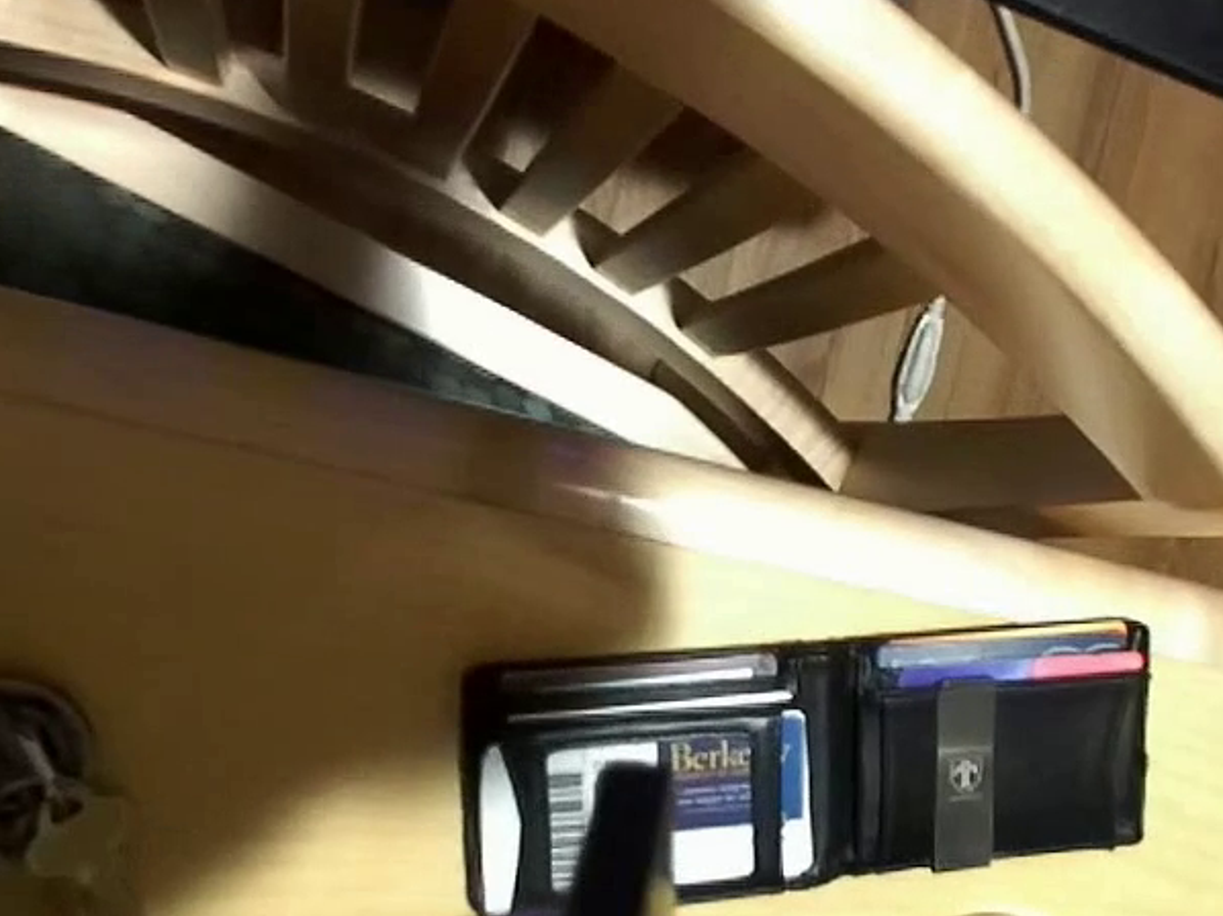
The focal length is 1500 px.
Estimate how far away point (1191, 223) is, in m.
1.39
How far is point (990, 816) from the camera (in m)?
0.52
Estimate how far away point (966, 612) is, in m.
0.50
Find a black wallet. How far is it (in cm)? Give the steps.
Location: (886, 751)
Edge pixels: (462, 792), (1141, 742)
Size in the image = √((1141 − 462)² + (792 − 742)²) = 681 px
Real size ≈ 23.1 cm
Distance from the camera = focal length × real size ÷ size in the image = 1500 × 23.1 ÷ 681 = 50.9 cm
